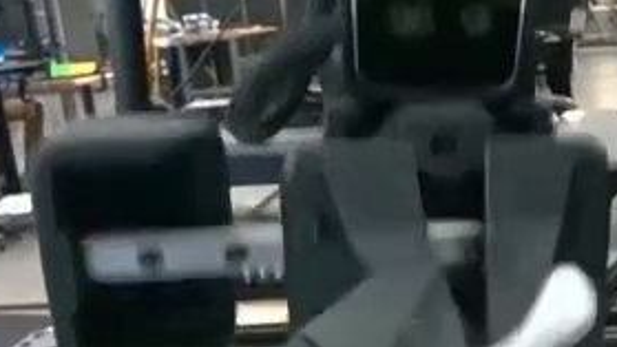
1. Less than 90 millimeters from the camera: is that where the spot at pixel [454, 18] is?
No.
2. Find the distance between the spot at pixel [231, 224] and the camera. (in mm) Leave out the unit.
186
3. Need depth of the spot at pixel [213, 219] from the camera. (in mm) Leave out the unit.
184
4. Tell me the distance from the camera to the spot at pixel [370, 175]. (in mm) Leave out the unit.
158
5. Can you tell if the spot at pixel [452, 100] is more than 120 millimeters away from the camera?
Yes.
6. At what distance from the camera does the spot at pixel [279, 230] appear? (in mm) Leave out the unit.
182
